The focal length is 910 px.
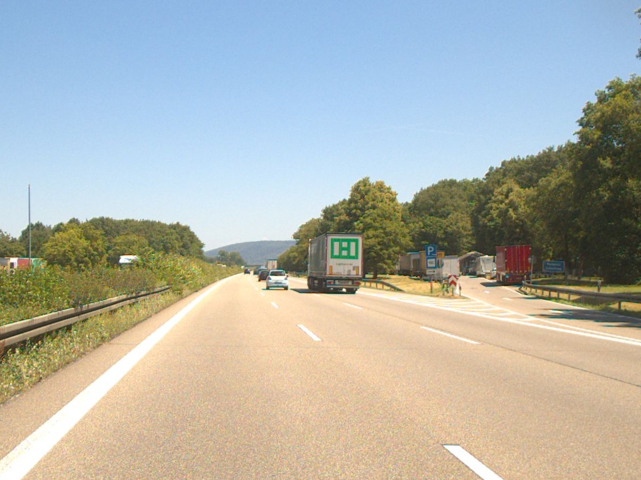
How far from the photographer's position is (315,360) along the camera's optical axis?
15.5 metres

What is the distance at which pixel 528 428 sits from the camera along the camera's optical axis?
9139mm

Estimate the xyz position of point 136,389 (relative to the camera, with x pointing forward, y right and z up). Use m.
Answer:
(11.27, -2.32, -1.79)

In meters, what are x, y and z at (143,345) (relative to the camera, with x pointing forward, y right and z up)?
(17.73, -3.51, -1.98)

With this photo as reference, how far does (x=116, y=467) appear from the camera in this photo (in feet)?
22.6

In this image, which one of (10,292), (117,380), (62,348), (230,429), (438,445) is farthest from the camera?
(10,292)

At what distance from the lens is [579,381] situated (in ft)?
43.5

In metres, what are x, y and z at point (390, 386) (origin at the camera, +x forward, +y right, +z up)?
(12.19, 0.93, -1.88)

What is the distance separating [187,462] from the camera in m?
7.12

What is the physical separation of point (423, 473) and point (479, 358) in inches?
376

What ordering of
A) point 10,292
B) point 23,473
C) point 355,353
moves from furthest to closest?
point 355,353, point 10,292, point 23,473

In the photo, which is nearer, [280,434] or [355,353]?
[280,434]

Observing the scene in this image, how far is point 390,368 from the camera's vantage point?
14.5 metres

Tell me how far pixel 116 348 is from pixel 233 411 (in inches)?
302

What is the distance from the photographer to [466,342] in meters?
20.3

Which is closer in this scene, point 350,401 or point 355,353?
point 350,401

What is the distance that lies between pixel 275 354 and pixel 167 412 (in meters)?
6.81

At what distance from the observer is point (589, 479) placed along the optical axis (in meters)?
6.95

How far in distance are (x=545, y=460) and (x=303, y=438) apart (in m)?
2.12

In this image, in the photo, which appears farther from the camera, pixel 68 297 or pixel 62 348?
pixel 68 297

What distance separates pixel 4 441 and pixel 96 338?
10293 millimetres

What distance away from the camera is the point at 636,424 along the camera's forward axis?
9579 mm

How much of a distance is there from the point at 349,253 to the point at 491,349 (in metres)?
43.1
